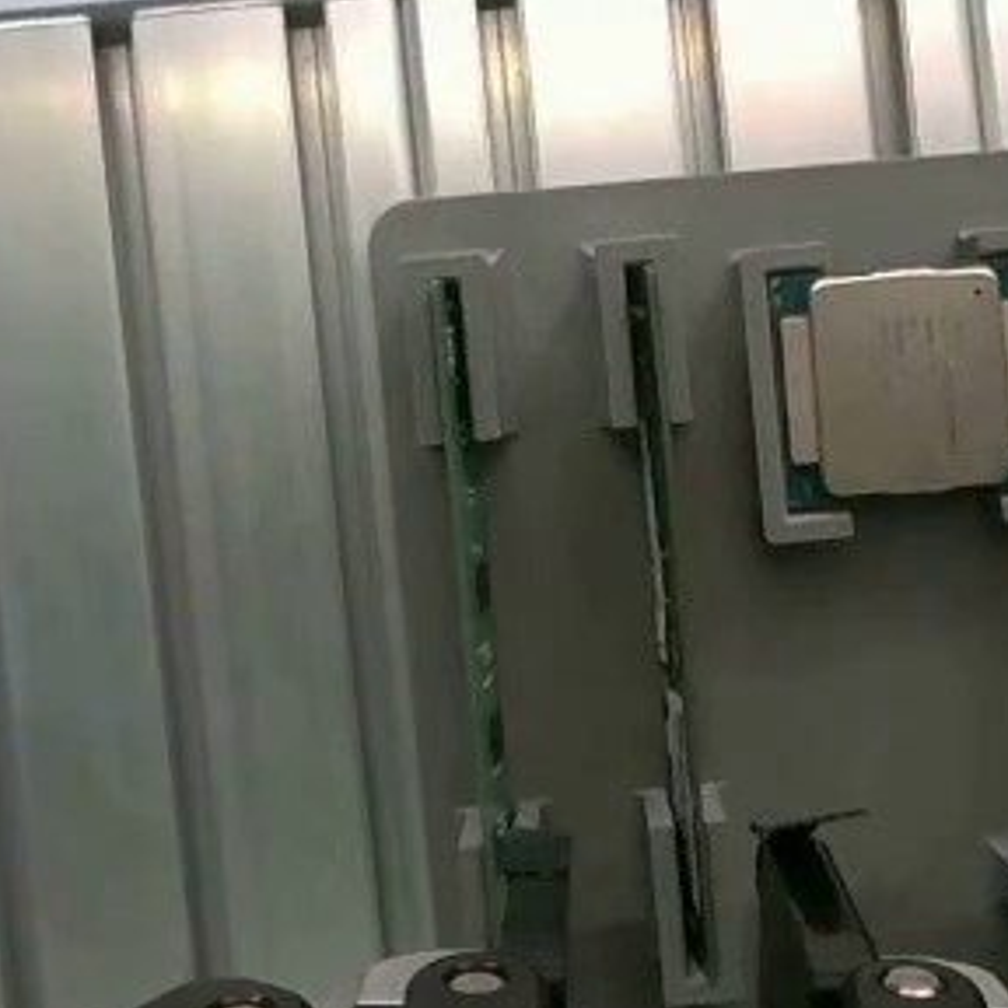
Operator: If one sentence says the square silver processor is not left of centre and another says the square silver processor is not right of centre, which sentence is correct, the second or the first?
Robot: the first
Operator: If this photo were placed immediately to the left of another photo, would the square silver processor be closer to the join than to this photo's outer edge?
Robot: yes
